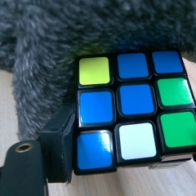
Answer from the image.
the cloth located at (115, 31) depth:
3.7 inches
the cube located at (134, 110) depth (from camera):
3.2 inches
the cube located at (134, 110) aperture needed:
2.1 inches
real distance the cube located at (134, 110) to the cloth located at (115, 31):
1.7 inches
